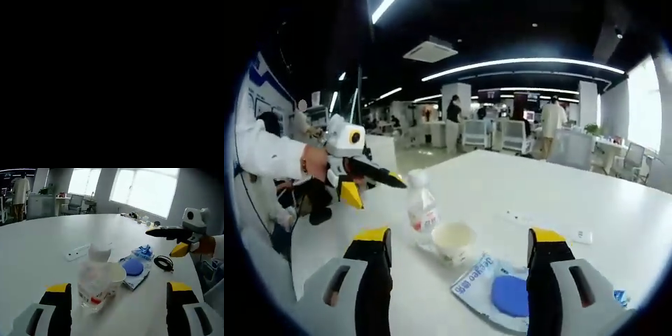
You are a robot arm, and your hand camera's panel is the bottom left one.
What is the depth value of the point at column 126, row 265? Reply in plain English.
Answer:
The scene depth at the point at column 126, row 265 is 391 mm.
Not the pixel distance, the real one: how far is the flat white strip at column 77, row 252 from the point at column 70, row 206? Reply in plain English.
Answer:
The Euclidean distance from the flat white strip at column 77, row 252 to the point at column 70, row 206 measures 2837 mm.
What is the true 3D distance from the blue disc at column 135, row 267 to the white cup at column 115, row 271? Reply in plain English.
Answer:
The white cup at column 115, row 271 lies at a distance from the blue disc at column 135, row 267 of about 156 mm.
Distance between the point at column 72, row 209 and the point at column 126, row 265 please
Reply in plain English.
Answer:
From the point at column 72, row 209 to the point at column 126, row 265 it is 2953 mm.
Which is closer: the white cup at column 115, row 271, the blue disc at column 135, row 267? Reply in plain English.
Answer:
Of the white cup at column 115, row 271 and the blue disc at column 135, row 267, the lower depth value goes to the white cup.
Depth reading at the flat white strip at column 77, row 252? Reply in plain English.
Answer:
Seen from the camera, the flat white strip at column 77, row 252 lies at a depth of 416 mm.
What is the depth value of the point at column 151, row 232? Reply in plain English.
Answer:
Measured from the camera, the point at column 151, row 232 is 274 mm away.
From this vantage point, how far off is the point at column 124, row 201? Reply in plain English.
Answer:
Judging by eye, the point at column 124, row 201 is 2482 mm from the camera.
